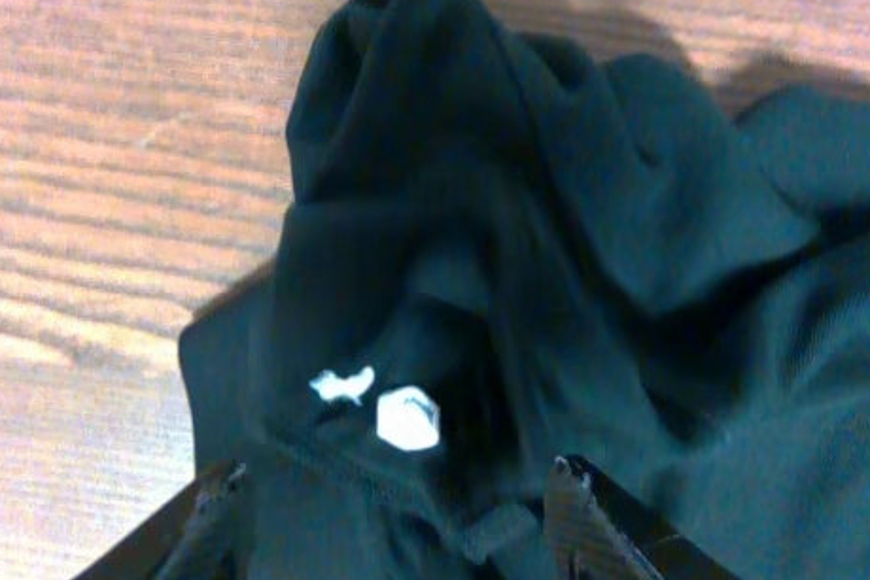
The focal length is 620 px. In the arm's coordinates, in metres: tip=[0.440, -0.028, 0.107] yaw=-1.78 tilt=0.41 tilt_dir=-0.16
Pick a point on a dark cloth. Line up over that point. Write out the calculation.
Dark cloth: pixel (676, 290)
Where the gripper would land: (405, 368)
Error right in the picture ≈ 0.087 m
Error up in the picture ≈ 0.024 m
Picture right, in the arm's axes = (cos(yaw), sin(yaw)) = (cos(-1.78), sin(-1.78)) = (-0.208, -0.978)
Picture up, in the arm's axes = (-sin(yaw), cos(yaw)) = (0.978, -0.208)
Move = error right × picture right + error up × picture up = 0.087 × (-0.208, -0.978) + 0.024 × (0.978, -0.208) = (0.005, -0.090) m
New position = tip + move = (0.440, -0.028) + (0.005, -0.090) = (0.445, -0.118) m
Distance to move = √(0.005² + (-0.090)²) = 0.090 m
Lined up to begin with (within 0.02 m)? 0.090 ≥ 0.02, so no
